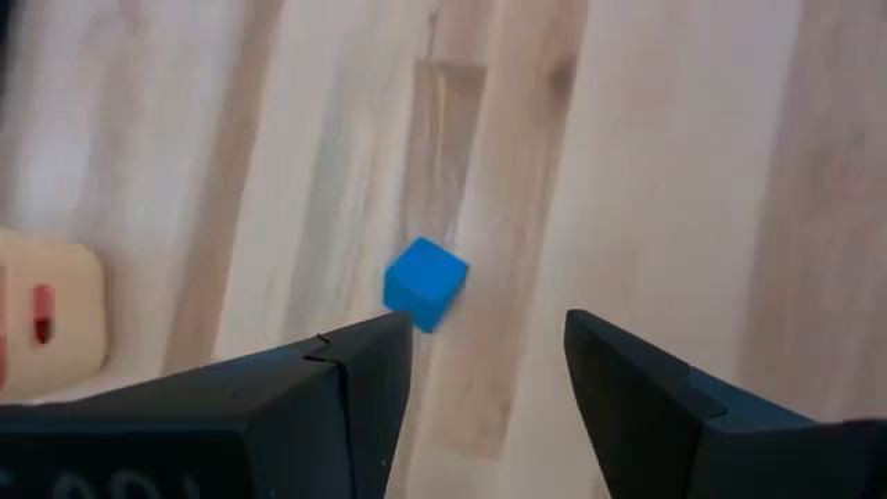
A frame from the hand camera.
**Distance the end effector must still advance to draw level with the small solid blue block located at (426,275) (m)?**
0.103 meters

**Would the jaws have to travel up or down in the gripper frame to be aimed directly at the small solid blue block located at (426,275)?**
down

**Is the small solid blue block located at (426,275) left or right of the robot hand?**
left

